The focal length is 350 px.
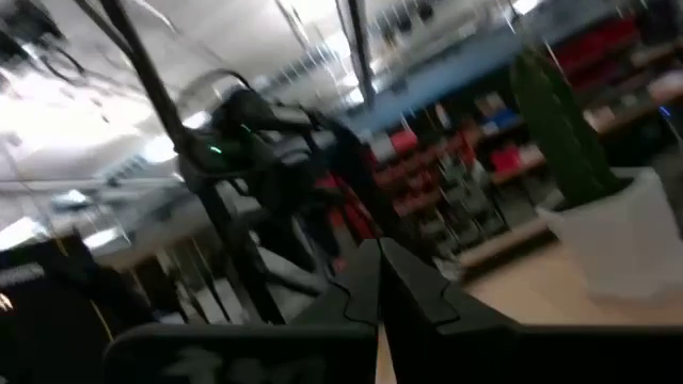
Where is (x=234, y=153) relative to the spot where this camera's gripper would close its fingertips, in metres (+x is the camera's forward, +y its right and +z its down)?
(0.351, -0.155, -0.072)

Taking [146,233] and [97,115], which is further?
[146,233]

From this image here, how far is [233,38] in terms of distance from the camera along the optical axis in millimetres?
3239

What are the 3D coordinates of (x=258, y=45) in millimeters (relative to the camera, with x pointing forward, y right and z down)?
(3509, -855, -1508)

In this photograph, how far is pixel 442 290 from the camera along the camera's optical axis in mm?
70

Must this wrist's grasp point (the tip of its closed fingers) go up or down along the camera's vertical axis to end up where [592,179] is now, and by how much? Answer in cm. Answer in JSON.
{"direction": "up", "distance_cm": 3.6}

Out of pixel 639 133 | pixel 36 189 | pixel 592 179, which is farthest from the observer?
pixel 36 189

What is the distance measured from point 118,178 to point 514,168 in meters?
4.161

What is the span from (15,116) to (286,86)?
8.190 feet

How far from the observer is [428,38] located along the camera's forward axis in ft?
14.354

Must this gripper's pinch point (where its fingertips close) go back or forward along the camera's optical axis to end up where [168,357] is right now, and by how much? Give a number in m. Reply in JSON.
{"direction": "back", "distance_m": 0.074}

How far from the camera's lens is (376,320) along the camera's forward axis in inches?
2.40

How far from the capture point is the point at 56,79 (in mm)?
2669

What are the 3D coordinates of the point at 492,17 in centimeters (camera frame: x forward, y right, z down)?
(418.9, 182.5, -214.6)

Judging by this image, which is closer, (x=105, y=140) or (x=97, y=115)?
(x=97, y=115)

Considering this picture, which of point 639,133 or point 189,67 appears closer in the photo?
point 639,133

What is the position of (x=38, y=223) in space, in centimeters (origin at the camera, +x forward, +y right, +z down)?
(353.3, -313.1, 30.9)

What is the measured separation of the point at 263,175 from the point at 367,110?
434.6 cm

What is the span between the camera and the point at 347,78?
4496 mm

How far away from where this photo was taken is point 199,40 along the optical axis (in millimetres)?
3050

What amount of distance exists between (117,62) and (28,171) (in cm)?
169.3

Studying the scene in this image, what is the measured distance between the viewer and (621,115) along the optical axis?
6.918 feet

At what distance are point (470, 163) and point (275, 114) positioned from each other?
1859 millimetres

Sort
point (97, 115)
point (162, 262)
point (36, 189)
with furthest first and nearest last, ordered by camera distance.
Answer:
point (162, 262)
point (97, 115)
point (36, 189)

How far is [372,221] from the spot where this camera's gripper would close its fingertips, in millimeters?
611

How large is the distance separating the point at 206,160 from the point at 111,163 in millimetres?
4455

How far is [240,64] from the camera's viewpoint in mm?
3659
